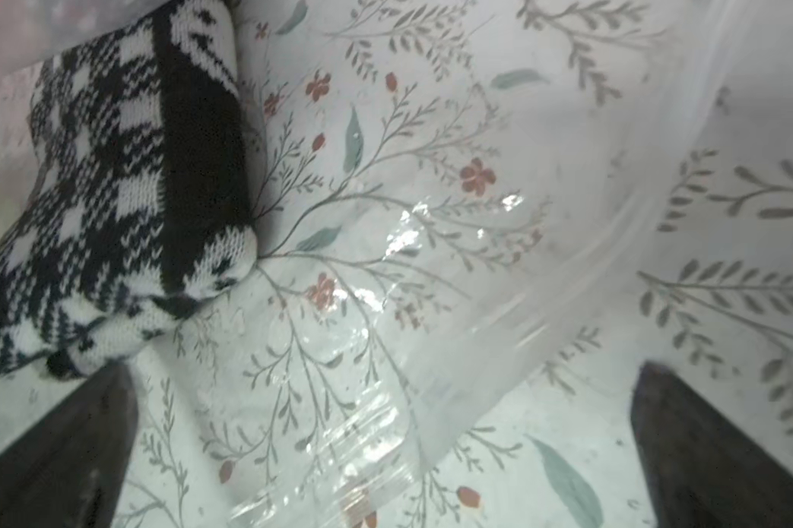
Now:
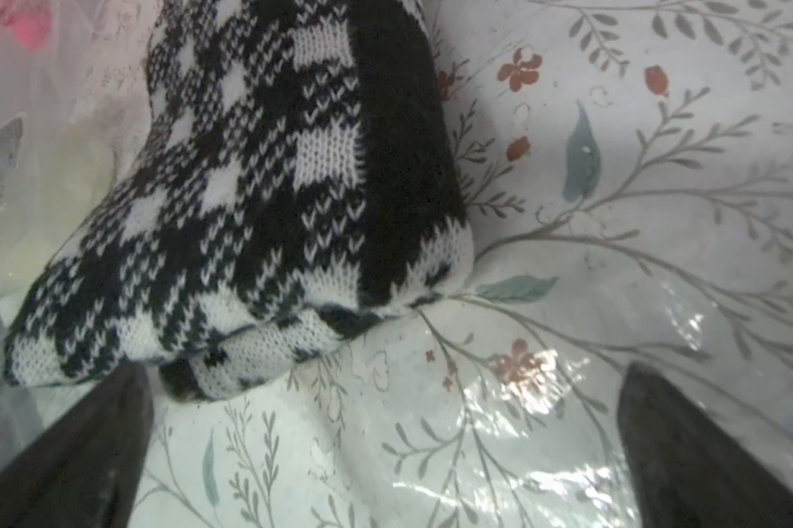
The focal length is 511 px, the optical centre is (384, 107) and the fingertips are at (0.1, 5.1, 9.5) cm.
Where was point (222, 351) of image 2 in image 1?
[90, 339]
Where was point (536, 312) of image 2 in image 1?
[330, 251]
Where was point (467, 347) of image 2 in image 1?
[292, 287]
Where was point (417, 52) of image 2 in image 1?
[217, 105]
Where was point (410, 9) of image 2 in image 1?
[216, 74]
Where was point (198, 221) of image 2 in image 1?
[56, 249]
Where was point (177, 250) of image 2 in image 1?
[43, 272]
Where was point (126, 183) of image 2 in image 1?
[14, 225]
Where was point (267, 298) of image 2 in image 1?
[105, 296]
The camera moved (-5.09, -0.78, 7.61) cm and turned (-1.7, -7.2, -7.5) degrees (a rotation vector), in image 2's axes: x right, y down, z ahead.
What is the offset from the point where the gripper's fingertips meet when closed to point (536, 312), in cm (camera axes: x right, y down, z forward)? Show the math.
Match in image 1: (330, 251)
Lens distortion: small
Corrected for the turn = (330, 251) rotated by (1.7, 7.2, 7.5) degrees = (377, 230)
Disparity in x = 377 - 536 = -159 px
Pixels from centre = 377 - 384 = -7 px
Depth = (focal length * move right - pixels from centre * move ahead) / disparity = (511 * (-5.09) - (-7) * 7.61) / (-159) = (-2600.99 - (-53.27)) / (-159) = -2547.72 / (-159) = 16.0 cm
Right of the camera ≈ 4.8 cm
Down from the camera ≈ 6.0 cm
Offset = (right, down, depth) - fingertips = (4.8, 6.0, 16.0) - (0.1, 5.1, 9.5) = (4.7, 0.9, 6.5) cm
Would closing now pinch that exact spot? no
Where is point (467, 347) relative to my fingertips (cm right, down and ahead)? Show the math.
Match in image 1: (292, 287)
Lens distortion: small
Corrected for the turn = (292, 287) rotated by (1.7, 7.2, 7.5) degrees = (337, 258)
Disparity in x = 337 - 467 = -130 px
Pixels from centre = 337 - 384 = -47 px
Depth = (focal length * move right - pixels from centre * move ahead) / disparity = (511 * (-5.09) - (-47) * 7.61) / (-130) = (-2600.99 - (-357.67)) / (-130) = -2243.32 / (-130) = 17.3 cm
Right of the camera ≈ 2.8 cm
Down from the camera ≈ 7.5 cm
Offset = (right, down, depth) - fingertips = (2.8, 7.5, 17.3) - (0.1, 5.1, 9.5) = (2.7, 2.4, 7.8) cm
Would closing now pinch that exact spot? no
